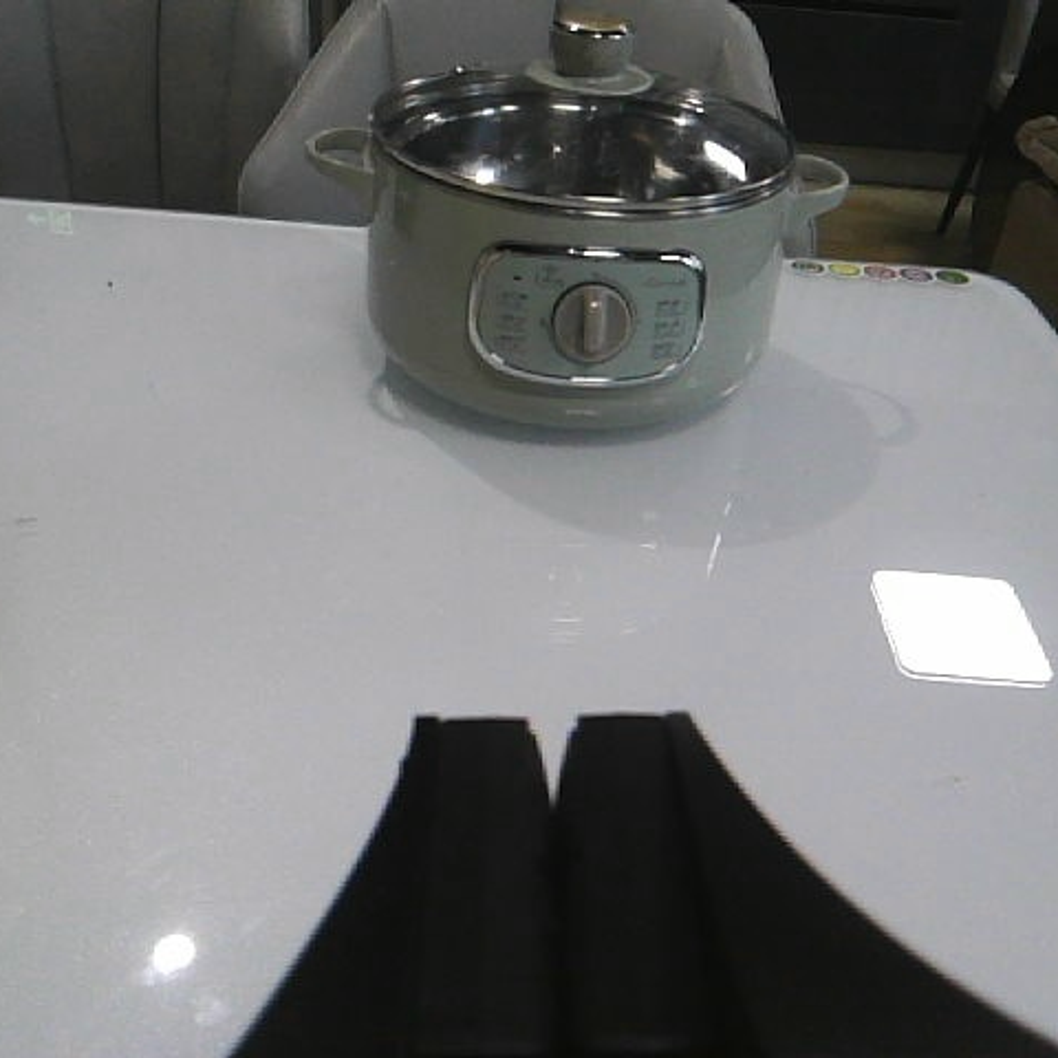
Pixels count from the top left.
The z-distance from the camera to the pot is 52.1 cm.
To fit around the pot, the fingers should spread 25.6 cm.
